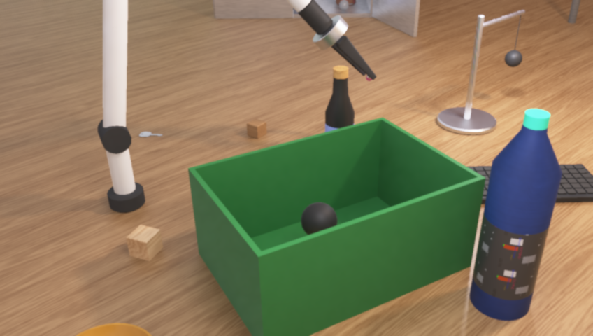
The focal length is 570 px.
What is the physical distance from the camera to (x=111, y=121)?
3.345ft

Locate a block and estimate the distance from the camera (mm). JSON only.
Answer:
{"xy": [256, 128], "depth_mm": 1356}

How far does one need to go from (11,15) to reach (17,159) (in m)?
1.450

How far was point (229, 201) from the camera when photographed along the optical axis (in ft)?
3.148

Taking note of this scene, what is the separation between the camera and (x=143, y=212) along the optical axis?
1.101 meters

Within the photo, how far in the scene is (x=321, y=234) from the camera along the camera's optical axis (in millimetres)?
741

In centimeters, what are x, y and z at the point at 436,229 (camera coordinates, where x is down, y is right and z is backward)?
(9.2, 20.9, -85.3)

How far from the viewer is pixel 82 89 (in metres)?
1.675

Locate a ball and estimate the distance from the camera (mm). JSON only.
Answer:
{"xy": [318, 218], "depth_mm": 859}

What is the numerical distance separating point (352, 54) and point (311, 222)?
1.495ft

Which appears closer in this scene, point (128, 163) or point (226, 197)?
point (226, 197)

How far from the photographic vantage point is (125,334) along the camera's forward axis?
0.795m

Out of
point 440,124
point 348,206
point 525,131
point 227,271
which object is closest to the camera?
point 525,131

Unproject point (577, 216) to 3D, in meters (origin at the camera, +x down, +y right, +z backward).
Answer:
(0.091, 0.525, -1.062)

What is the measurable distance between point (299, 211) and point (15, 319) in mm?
492

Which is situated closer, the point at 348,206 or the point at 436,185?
the point at 436,185

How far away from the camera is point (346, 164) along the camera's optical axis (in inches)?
41.48

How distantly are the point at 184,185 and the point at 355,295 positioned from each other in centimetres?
50.4

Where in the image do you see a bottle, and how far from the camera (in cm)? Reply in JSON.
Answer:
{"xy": [516, 221], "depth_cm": 75.1}

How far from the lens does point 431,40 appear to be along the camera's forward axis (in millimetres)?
2041
